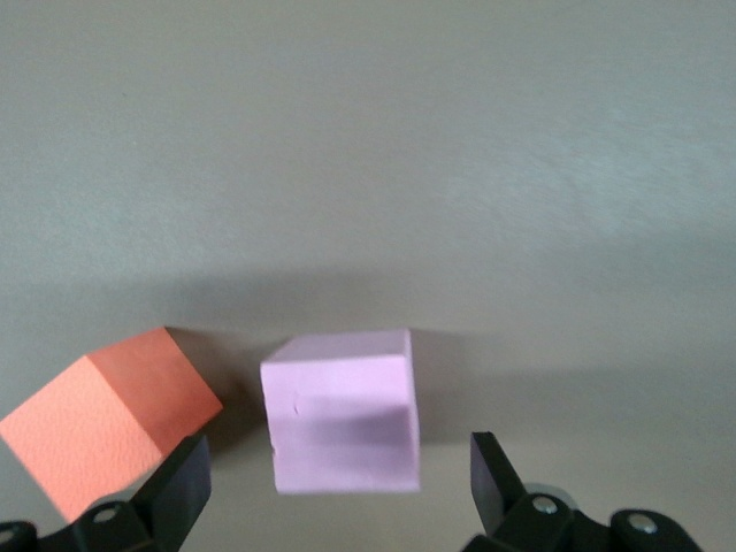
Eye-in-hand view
Of pixel <227, 62> and pixel <343, 358>, which has the smaller depth? Reply in plain English. -> Pixel <343, 358> is closer to the camera.
Of the pink block seen at <342, 420> and pixel <43, 55>, which has the smaller depth? Reply in plain English. -> The pink block seen at <342, 420> is closer to the camera.
Of pixel <296, 239> and the orange block seen at <110, 427>, which has the smaller depth? Reply in plain English. -> The orange block seen at <110, 427> is closer to the camera.
